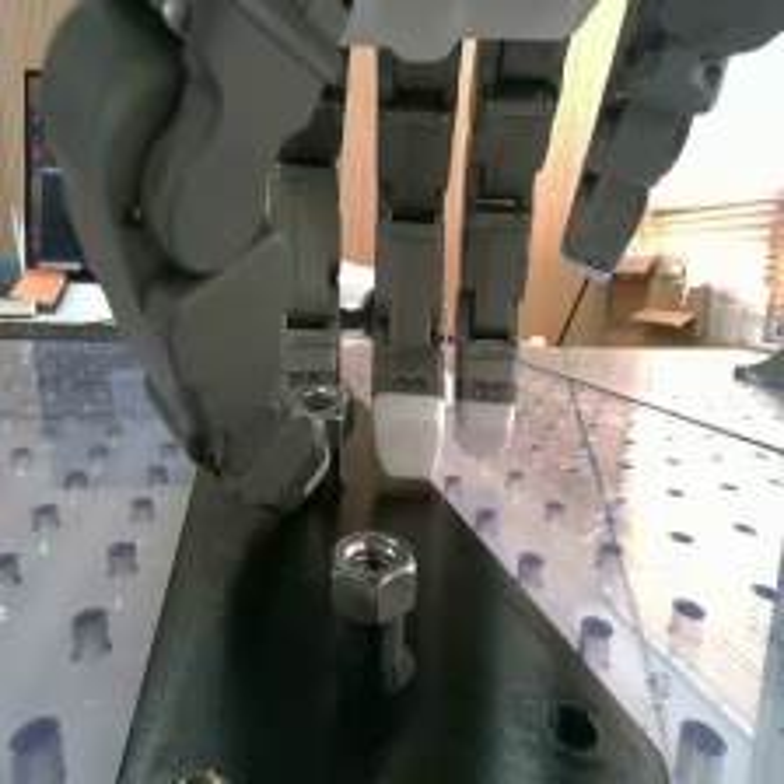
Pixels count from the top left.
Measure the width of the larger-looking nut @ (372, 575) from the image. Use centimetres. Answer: About 1.2 centimeters
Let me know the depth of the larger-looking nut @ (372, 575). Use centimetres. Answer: About 7.0 centimeters
